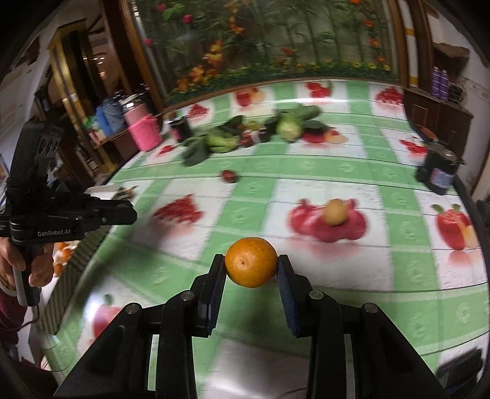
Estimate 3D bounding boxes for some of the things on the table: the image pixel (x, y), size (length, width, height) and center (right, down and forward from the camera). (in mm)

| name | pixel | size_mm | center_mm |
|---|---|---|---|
| brown round fruit | [335, 211] | [24, 19, 23] | [90, 15, 173] |

